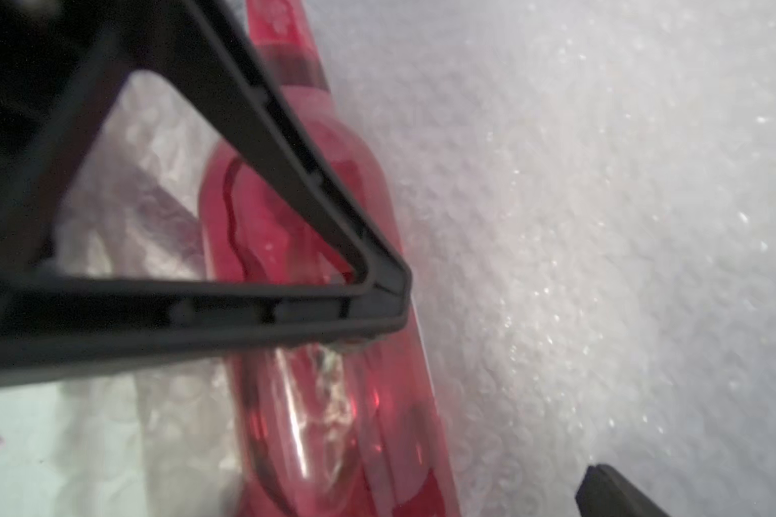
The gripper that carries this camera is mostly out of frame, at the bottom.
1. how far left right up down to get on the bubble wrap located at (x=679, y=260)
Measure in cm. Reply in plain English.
9.0 centimetres to the right and 4.4 centimetres up to line up with the bubble wrap located at (x=679, y=260).
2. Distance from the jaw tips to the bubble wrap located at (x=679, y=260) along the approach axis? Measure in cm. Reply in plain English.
Roughly 5.1 centimetres ahead of the tips.
